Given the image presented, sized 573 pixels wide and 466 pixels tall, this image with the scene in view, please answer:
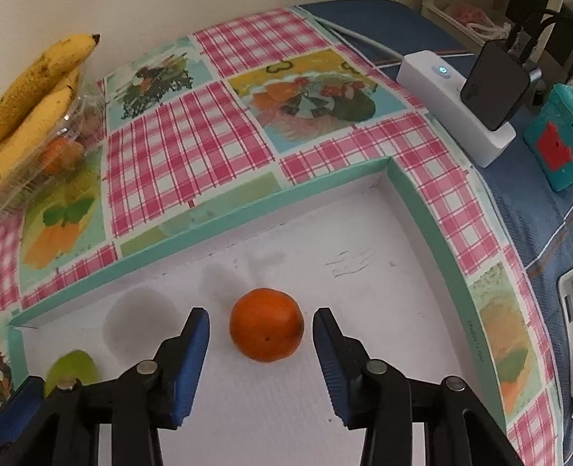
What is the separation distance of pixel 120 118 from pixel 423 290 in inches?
11.19

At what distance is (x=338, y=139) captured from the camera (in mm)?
174

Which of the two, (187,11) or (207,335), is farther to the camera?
(187,11)

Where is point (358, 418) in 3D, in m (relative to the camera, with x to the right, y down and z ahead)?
(0.021, 0.050, 0.062)

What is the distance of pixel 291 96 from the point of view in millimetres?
198

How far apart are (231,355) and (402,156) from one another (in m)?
0.162

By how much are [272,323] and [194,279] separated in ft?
0.195

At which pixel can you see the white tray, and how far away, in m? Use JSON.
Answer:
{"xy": [418, 205], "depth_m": 0.135}

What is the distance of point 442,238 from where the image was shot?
0.124 meters

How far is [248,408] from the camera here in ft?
0.407

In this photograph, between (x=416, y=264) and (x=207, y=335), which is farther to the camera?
(x=416, y=264)

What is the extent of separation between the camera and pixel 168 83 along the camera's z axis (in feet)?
0.734

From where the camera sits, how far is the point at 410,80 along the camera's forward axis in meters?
0.196

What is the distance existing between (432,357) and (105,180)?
0.255m

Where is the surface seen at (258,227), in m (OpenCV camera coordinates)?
(-0.015, -0.003, 0.152)

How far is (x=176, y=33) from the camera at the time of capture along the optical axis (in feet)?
0.819

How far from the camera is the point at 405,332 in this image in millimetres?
135

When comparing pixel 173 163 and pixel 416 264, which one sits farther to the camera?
pixel 173 163
